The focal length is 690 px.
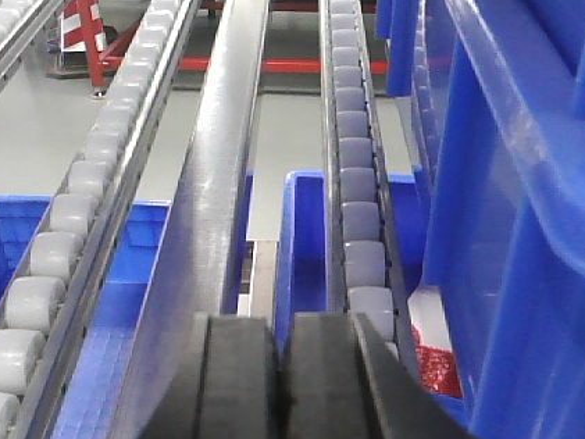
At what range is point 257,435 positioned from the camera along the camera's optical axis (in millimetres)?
86

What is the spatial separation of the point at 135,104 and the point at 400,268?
271 millimetres

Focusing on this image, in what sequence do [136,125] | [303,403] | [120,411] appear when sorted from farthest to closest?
[136,125] → [120,411] → [303,403]

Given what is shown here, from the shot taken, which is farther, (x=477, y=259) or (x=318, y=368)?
(x=477, y=259)

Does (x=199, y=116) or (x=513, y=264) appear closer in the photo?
(x=513, y=264)

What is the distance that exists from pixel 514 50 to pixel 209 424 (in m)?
0.15

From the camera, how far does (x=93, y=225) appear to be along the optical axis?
419 mm

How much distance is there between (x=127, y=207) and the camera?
0.47 metres

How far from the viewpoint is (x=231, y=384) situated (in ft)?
0.32

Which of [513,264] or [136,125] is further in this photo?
[136,125]

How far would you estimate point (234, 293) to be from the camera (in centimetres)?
32.5

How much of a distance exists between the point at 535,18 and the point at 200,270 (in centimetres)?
18.7

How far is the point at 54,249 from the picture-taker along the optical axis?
389 millimetres

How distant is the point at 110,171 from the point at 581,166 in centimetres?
36.4

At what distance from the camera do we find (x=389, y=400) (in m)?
0.09

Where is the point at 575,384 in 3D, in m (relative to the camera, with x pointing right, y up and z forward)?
(0.078, -0.045, 0.196)

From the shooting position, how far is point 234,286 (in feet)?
1.08

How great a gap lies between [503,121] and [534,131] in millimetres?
21

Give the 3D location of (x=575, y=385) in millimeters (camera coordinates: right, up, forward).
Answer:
(78, -45, 197)

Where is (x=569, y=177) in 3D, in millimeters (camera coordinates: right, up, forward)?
(60, 9, 153)

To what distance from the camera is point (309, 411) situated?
3.67 inches

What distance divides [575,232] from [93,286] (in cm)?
30.3

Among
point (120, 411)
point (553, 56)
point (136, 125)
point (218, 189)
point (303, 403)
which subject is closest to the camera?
point (303, 403)
